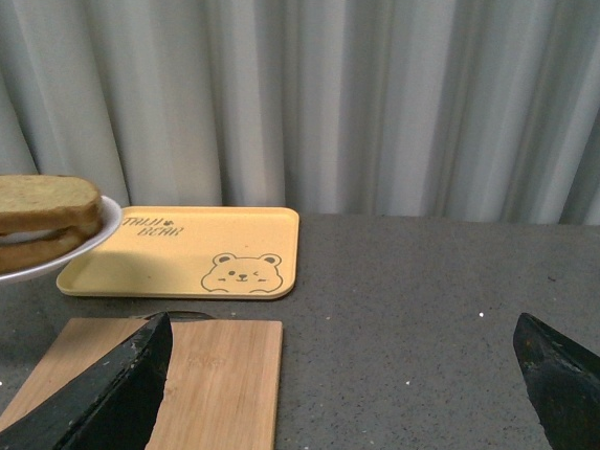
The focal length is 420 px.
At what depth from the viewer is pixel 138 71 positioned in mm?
614

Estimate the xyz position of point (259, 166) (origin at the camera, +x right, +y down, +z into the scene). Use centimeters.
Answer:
(-6.8, -9.6, 69.2)

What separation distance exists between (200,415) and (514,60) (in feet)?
1.972

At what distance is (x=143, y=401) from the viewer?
0.274ft

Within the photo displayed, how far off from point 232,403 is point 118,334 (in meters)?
0.164

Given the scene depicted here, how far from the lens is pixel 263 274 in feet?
1.839

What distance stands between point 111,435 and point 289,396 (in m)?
0.344

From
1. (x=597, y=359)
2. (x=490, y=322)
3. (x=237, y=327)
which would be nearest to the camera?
(x=597, y=359)

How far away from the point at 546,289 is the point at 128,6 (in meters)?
0.674

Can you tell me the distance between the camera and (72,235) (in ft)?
1.250

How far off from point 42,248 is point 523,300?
535 mm

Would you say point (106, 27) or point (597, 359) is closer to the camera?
point (597, 359)

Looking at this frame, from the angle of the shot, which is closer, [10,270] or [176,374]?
[10,270]

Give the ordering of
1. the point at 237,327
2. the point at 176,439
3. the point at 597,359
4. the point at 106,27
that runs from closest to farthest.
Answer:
the point at 597,359 → the point at 176,439 → the point at 237,327 → the point at 106,27

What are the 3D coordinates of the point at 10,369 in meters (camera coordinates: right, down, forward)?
(-0.297, 0.149, 0.423)

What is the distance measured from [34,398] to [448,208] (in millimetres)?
659

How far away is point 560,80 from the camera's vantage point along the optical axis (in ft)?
2.021

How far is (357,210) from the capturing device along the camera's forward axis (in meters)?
0.763

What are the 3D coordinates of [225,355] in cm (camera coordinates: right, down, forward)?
(-7.5, 13.1, 41.6)

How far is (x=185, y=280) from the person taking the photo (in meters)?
0.550

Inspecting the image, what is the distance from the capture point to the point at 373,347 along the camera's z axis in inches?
17.65

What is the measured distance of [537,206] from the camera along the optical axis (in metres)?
0.699

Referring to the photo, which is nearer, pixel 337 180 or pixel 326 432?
pixel 326 432
